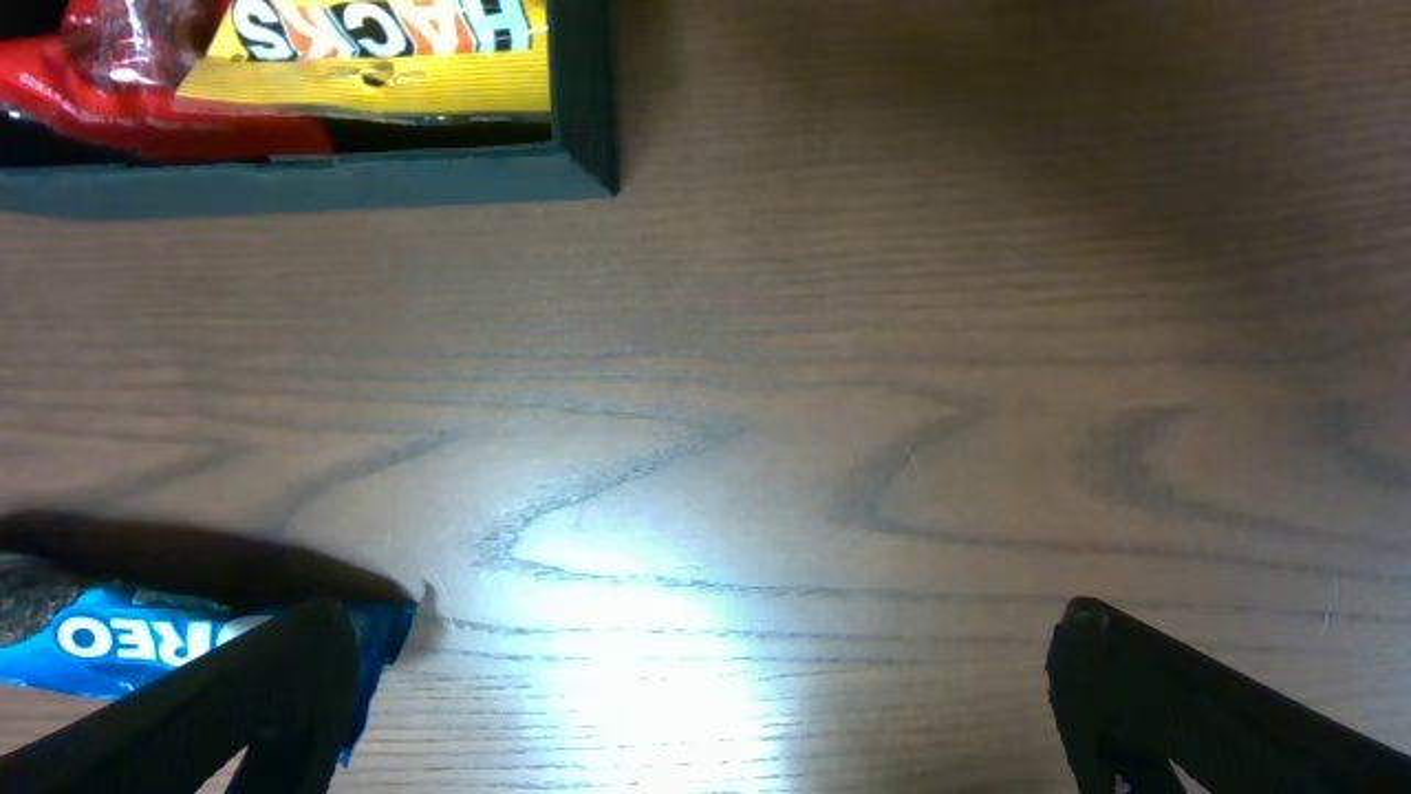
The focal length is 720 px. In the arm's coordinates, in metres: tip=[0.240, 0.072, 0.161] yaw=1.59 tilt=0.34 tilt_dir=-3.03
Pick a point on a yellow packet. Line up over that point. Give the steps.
Yellow packet: at (364, 58)
Spot straight below the gripper: (717, 446)
Error right in the image ≈ -0.103 m
Error up in the image ≈ 0.123 m
Image right, in the arm's axes = (cos(yaw), sin(yaw)) = (cos(1.59), sin(1.59)) = (-0.019, 1.000)
Image up, in the arm's axes = (-sin(yaw), cos(yaw)) = (-1.000, -0.019)
Move = error right · image right + error up · image up = -0.103 · (-0.019, 1.000) + 0.123 · (-1.000, -0.019) = (-0.121, -0.105) m
New position = tip + move = (0.240, 0.072) + (-0.121, -0.105) = (0.119, -0.033) m
Length of the move = √((-0.121)² + (-0.105)²) = 0.160 m
Lined up to begin with (within 0.02 m)? 0.160 ≥ 0.02, so no
